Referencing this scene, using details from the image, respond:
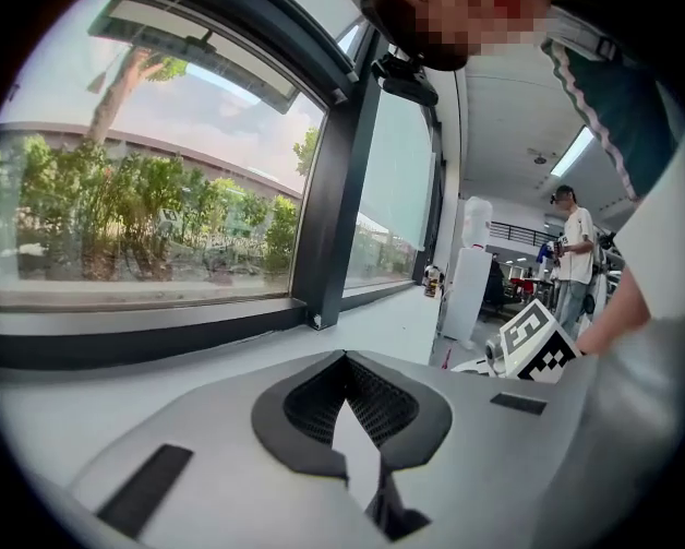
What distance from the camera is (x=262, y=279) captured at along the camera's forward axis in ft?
1.232

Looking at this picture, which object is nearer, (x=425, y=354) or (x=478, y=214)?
(x=425, y=354)

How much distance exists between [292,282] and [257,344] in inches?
7.48

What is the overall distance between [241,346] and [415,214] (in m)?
1.511

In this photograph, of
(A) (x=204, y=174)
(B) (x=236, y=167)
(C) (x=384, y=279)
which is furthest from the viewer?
(C) (x=384, y=279)

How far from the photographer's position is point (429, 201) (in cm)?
166.3

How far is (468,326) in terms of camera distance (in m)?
1.250

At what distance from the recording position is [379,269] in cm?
92.9

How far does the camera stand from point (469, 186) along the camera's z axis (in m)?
2.916

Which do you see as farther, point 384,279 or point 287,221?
point 384,279

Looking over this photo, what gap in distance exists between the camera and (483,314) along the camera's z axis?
2.350 metres

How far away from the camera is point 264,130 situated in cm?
27.5

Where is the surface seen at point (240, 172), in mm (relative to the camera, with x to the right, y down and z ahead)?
(-207, -206, 272)

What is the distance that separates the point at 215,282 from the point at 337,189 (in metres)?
0.328

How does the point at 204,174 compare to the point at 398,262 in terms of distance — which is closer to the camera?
the point at 204,174

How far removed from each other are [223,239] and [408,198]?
46.89 inches

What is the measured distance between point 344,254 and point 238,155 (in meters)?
0.319

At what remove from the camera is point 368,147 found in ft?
1.181

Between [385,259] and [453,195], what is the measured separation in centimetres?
231.4

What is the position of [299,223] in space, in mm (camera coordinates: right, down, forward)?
(-112, -133, 408)

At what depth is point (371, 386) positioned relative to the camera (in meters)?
0.078

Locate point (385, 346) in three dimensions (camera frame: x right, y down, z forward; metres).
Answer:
(0.103, 0.173, 0.372)

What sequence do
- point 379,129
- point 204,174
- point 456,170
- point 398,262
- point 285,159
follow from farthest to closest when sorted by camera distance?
point 456,170 > point 398,262 > point 379,129 > point 285,159 > point 204,174
